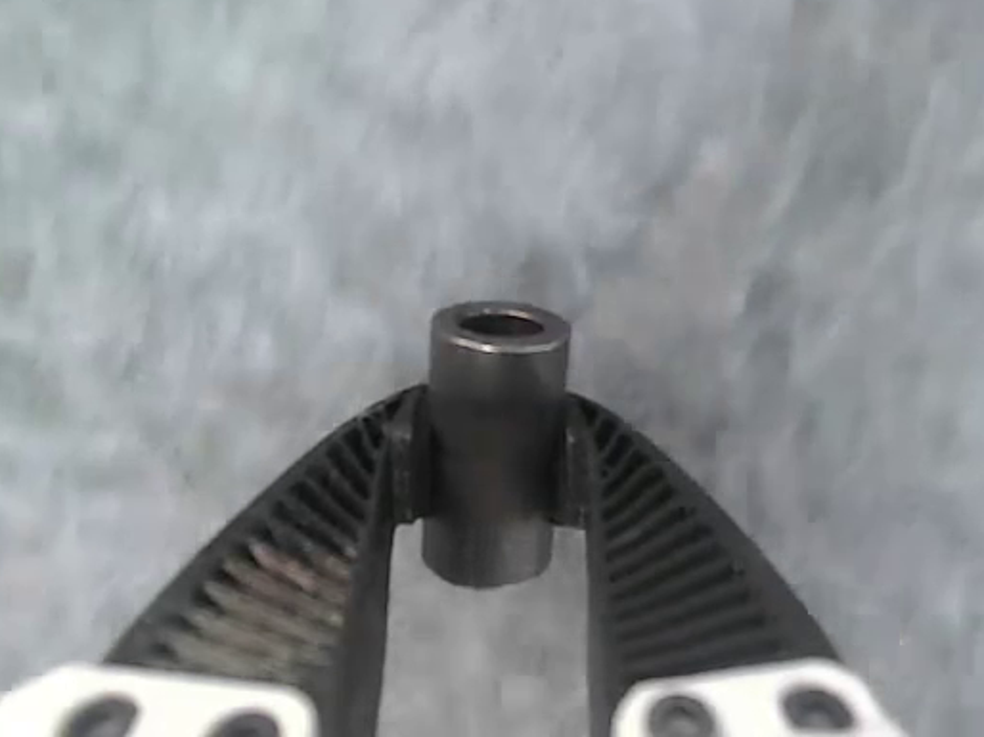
Q1. Give me the range from the camera to the dark sleeve. Round it. Tell me briefly.
A1. The distance from the camera to the dark sleeve is 4 inches.

